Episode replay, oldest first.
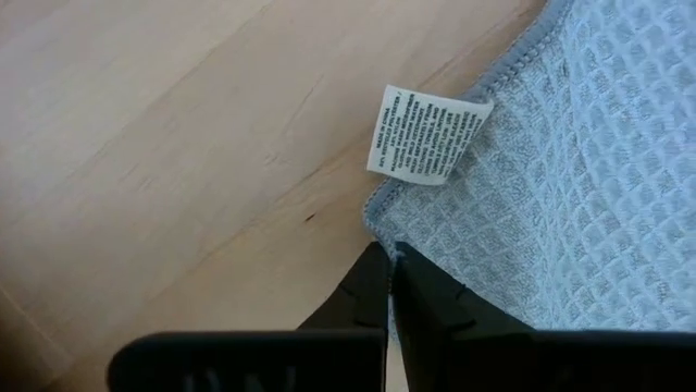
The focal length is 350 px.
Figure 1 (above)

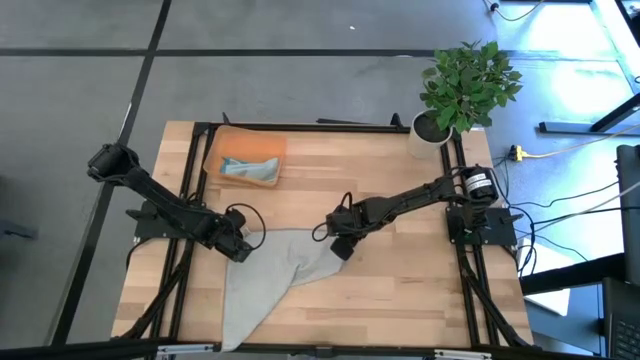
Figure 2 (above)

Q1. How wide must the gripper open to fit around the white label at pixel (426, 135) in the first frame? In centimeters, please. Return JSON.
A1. {"result_cm": 3}

